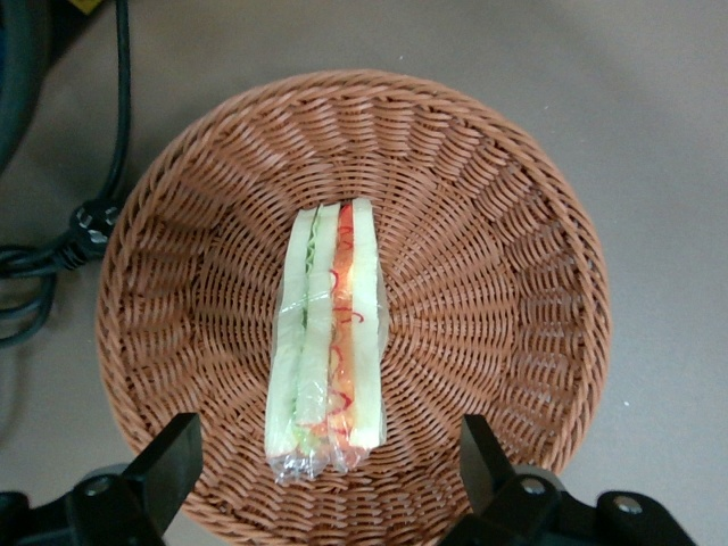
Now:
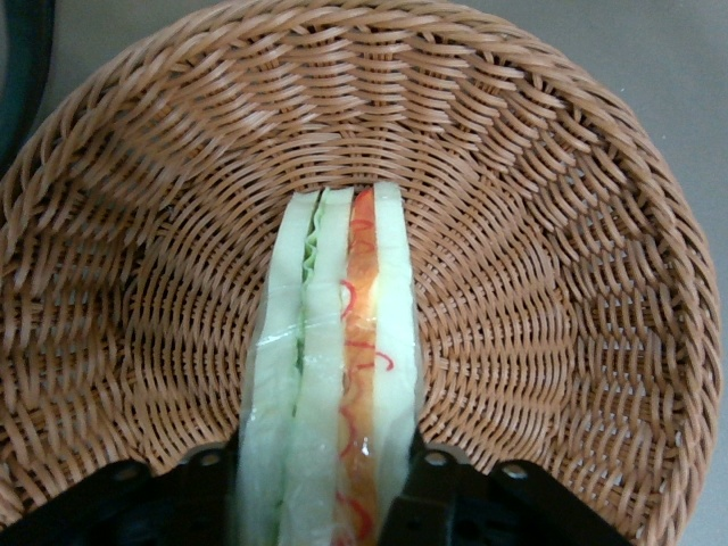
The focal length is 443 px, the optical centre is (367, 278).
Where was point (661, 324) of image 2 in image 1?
[568, 284]
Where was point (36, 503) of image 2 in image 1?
[153, 425]
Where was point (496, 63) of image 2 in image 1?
[432, 111]
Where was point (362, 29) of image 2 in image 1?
[338, 98]
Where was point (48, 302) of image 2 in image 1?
[147, 296]
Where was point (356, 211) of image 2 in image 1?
[341, 220]
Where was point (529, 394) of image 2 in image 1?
[484, 342]
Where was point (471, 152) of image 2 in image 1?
[429, 168]
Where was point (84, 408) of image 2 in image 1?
[174, 367]
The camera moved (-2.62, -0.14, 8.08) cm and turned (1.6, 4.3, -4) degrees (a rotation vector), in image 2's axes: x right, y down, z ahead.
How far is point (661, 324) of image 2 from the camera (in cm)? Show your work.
Same point in image 1: (568, 284)
Lens distortion: small
Corrected for the turn = (568, 284) rotated by (-1.6, -4.3, 4) degrees = (528, 308)
Shift in x = 528 - 661 = -133 px
Pixels from centre = 528 - 367 = 161 px
Depth = (focal length * move right - pixels from centre * move ahead) / shift = (443 * (-2.62) - 161 * 8.08) / (-133) = (-1160.66 - 1300.88) / (-133) = -2461.54 / (-133) = 18.5 cm
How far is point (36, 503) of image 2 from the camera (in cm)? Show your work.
Same point in image 1: (153, 425)
Lens distortion: small
Corrected for the turn = (153, 425) rotated by (-1.6, -4.3, 4) degrees = (97, 428)
Shift in y = 428 - 503 = -75 px
Pixels from centre = 428 - 278 = 150 px
Depth = (focal length * move down - pixels from centre * move ahead) / shift = (443 * (-0.14) - 150 * 8.08) / (-75) = (-62.02 - 1212) / (-75) = -1274.02 / (-75) = 17.0 cm
